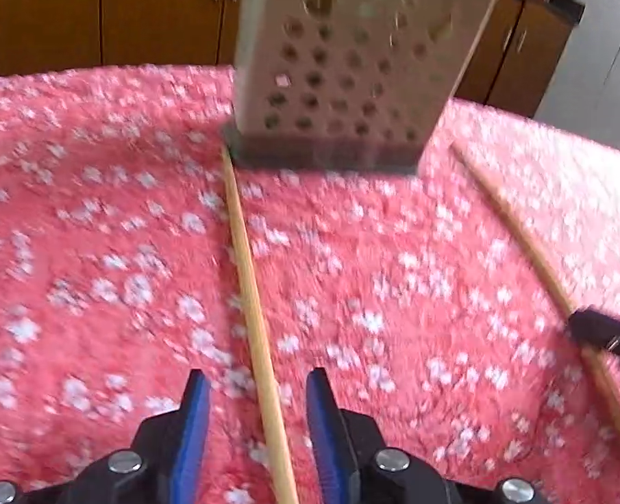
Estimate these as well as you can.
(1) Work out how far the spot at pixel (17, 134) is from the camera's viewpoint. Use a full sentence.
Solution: The camera is separated from the spot at pixel (17, 134) by 22.7 cm.
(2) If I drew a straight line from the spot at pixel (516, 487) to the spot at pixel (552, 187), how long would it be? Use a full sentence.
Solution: Between the spot at pixel (516, 487) and the spot at pixel (552, 187), the distance is 35.7 cm.
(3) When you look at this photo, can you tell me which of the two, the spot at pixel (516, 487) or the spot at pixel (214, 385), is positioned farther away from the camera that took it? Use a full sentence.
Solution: Between the spot at pixel (516, 487) and the spot at pixel (214, 385), the greater distance from the camera belongs to the spot at pixel (214, 385).
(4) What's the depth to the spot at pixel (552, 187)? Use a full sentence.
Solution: The spot at pixel (552, 187) lies at roughly 34.9 cm from the camera.
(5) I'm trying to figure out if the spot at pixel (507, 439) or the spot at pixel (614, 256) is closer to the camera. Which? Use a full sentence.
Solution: Of the spot at pixel (507, 439) and the spot at pixel (614, 256), the lower depth value goes to the spot at pixel (507, 439).
